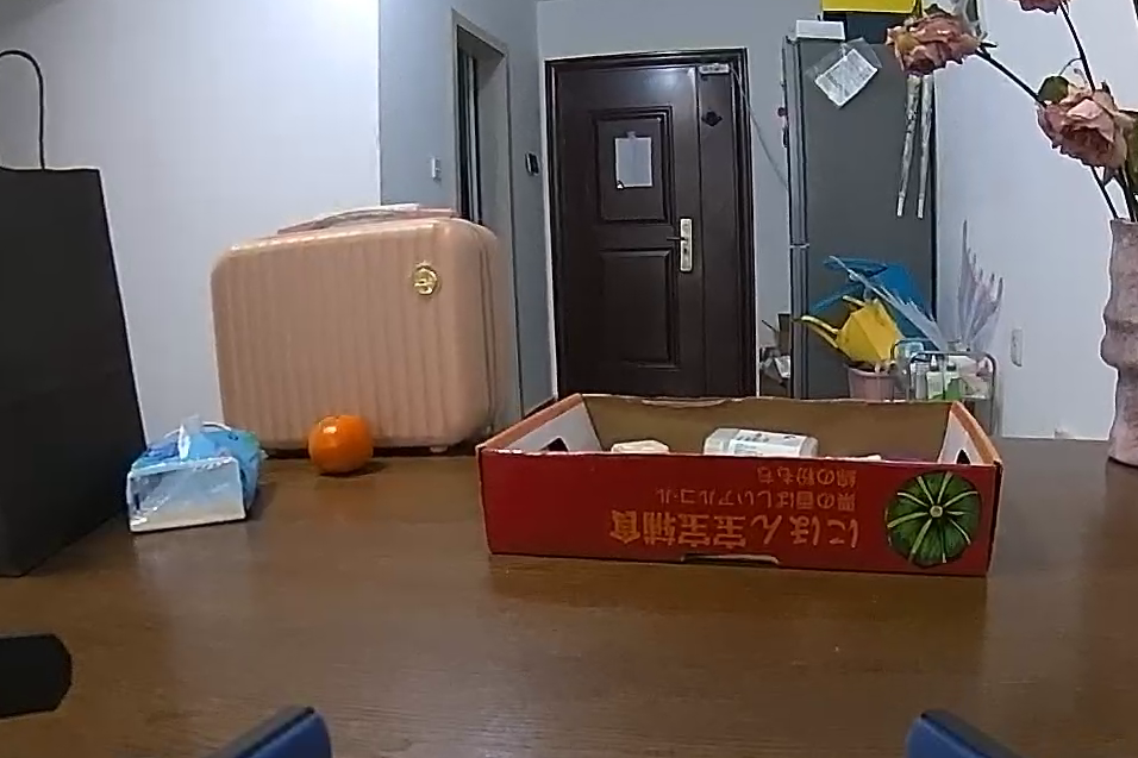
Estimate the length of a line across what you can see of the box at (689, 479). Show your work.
Actual span ≈ 32.1 cm
Endpoints: (480, 473), (999, 490)
Apparent span = √((999 - 480)² + (490 - 473)²) = 519 px
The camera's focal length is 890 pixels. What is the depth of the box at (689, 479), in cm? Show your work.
Depth = focal length × actual span / apparent span = 890 × 32.1 / 519 = 55.0 cm
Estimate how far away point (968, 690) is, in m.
0.374
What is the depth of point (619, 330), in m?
5.131
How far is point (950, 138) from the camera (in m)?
2.671
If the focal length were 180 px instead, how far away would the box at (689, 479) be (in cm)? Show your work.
Depth = focal length × actual span / apparent span = 180 × 32.1 / 519 = 11.1 cm
